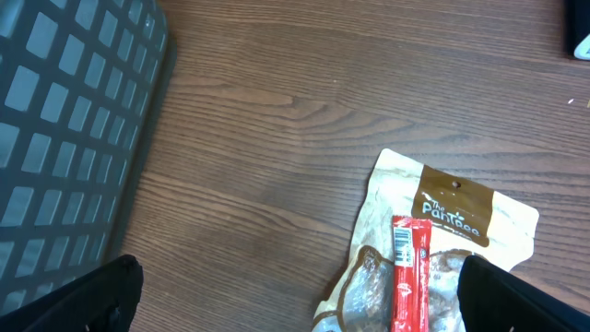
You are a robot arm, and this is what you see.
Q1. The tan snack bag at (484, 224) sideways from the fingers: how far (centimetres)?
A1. 17.1 centimetres right

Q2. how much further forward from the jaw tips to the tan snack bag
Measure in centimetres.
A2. 15.0 centimetres

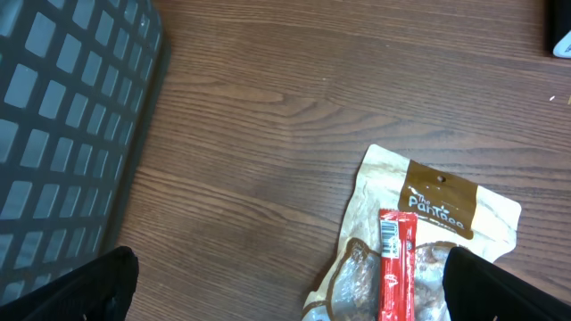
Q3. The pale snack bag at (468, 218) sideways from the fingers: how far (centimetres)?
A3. 17.1 centimetres right

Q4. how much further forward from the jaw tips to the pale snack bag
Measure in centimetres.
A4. 14.7 centimetres

